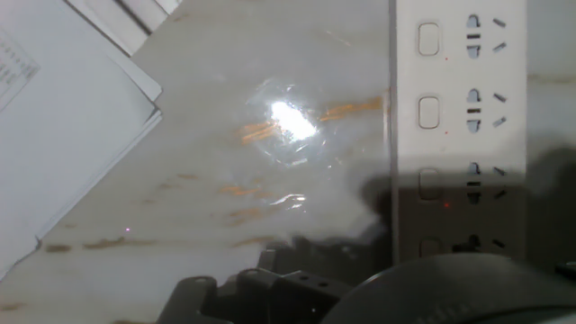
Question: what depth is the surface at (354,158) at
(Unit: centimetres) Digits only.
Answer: 27.1

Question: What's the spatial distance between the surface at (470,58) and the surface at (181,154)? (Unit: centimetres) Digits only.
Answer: 19.2

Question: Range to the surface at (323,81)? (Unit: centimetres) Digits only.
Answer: 27.1

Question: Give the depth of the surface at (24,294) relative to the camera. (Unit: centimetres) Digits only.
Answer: 29.4

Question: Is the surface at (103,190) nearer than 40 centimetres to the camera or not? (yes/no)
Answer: yes

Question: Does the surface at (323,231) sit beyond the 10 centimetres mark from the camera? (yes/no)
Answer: yes

